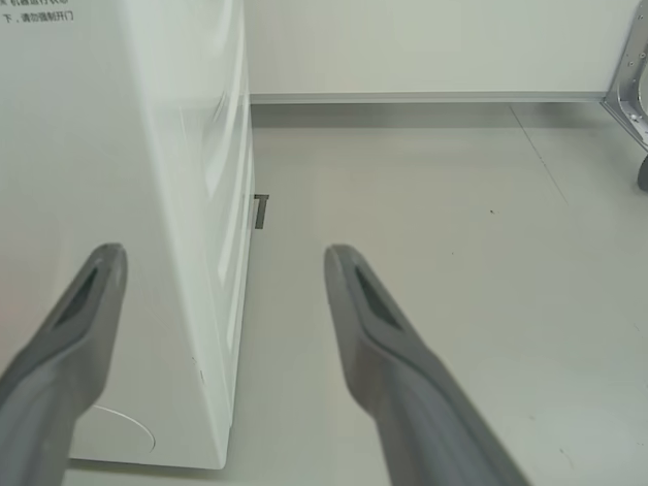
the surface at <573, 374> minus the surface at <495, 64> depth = -27 cm
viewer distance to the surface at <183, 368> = 32 cm
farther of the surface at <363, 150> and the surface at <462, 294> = the surface at <363, 150>
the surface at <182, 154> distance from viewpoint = 26 cm
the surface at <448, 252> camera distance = 69 cm
